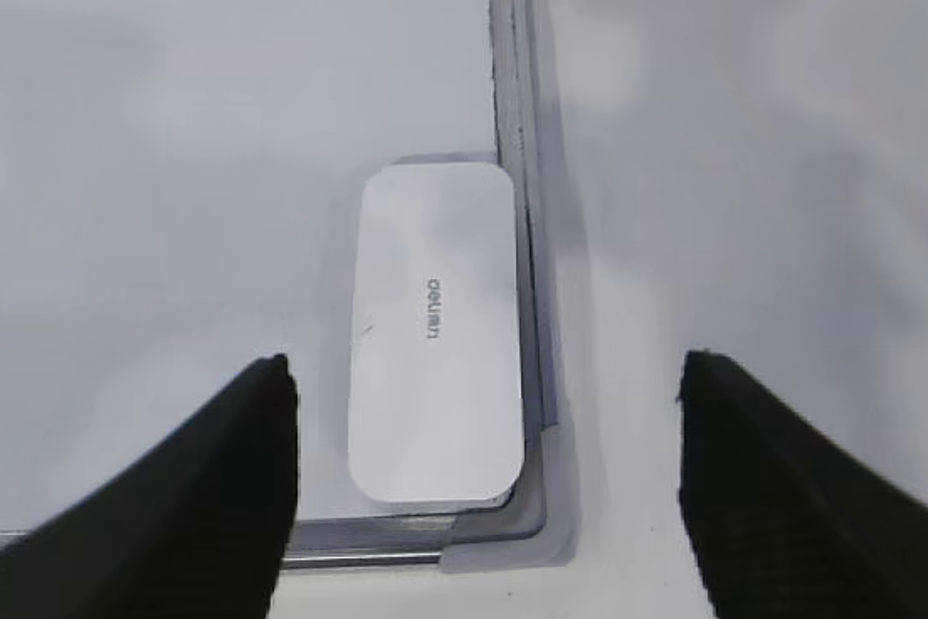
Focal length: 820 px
How much do the fingers need to go left or right to get in line with the eraser seen at <431, 359>?
The side offset from the fingertips to the eraser seen at <431, 359> works out to 1.7 cm left.

How far does the hand need to go straight ahead to be even with the eraser seen at <431, 359>?
Along the gripper's pointing direction, the eraser seen at <431, 359> lies ahead of the fingertips by 15.4 cm.

